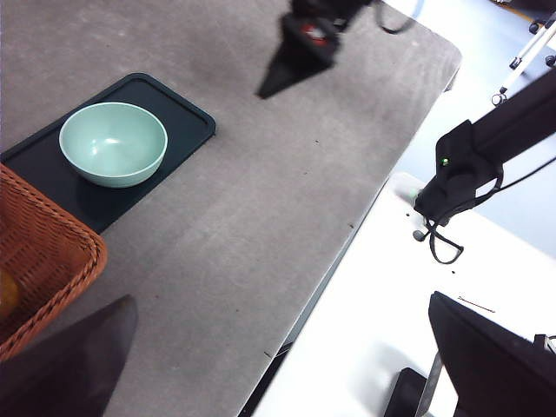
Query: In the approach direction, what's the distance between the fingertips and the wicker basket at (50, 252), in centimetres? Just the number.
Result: 28.2
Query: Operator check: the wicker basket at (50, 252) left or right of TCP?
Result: left
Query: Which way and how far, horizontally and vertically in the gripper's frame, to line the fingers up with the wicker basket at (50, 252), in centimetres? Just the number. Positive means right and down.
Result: [-25.5, 12.3]
